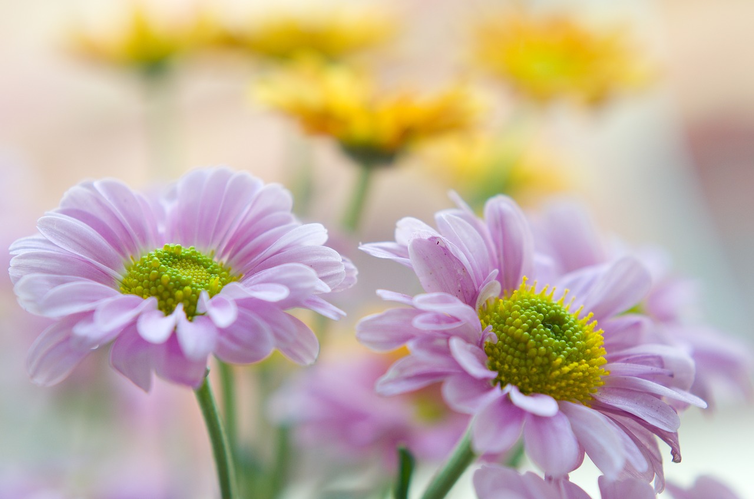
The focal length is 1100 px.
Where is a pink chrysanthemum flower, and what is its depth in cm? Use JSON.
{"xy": [528, 344], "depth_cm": 13.9}
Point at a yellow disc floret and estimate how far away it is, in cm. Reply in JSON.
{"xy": [543, 345], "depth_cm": 14.1}
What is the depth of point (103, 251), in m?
0.14
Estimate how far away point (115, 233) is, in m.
0.14
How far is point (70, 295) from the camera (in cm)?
12.4
